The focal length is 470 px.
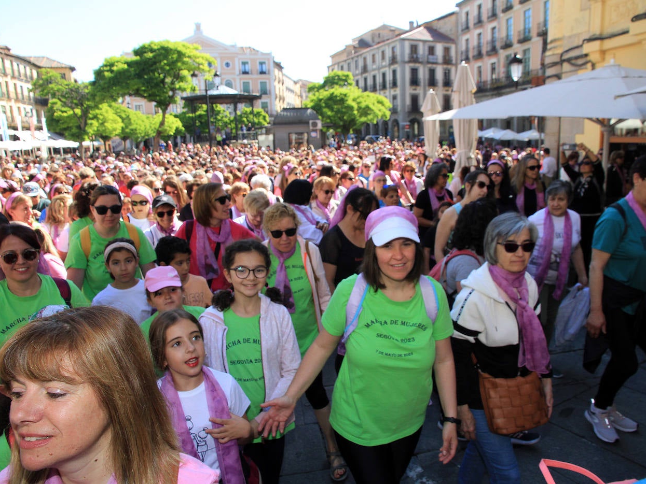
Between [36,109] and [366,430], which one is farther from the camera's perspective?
[36,109]

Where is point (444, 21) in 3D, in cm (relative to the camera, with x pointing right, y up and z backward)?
(1719, 3108, -6549)

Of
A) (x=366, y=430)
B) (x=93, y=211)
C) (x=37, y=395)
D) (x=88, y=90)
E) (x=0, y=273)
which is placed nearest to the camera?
(x=37, y=395)

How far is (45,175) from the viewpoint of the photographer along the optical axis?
11534 millimetres

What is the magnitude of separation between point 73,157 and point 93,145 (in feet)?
60.3

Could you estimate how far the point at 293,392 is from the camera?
2.27 m

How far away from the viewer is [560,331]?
3775 millimetres

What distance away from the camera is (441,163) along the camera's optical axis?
6.00 meters

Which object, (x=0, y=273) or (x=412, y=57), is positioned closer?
(x=0, y=273)

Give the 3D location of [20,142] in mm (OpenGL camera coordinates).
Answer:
(-17903, 5918, -28140)

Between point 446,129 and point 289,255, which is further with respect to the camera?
point 446,129

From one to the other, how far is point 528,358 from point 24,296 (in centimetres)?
283

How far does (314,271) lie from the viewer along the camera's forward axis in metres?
3.46

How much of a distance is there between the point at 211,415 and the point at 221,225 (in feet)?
7.70

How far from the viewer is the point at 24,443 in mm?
1088

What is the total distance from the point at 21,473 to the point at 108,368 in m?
0.40

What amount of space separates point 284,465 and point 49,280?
200cm

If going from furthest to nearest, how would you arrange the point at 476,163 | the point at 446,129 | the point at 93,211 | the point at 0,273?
1. the point at 446,129
2. the point at 476,163
3. the point at 93,211
4. the point at 0,273

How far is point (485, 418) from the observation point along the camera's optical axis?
2378 mm

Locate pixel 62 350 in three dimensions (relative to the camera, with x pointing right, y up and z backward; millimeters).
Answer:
(-622, -258, -1133)

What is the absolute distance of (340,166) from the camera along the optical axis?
38.4ft

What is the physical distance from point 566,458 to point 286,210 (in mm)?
2629

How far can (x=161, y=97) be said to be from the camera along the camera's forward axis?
35.4 m
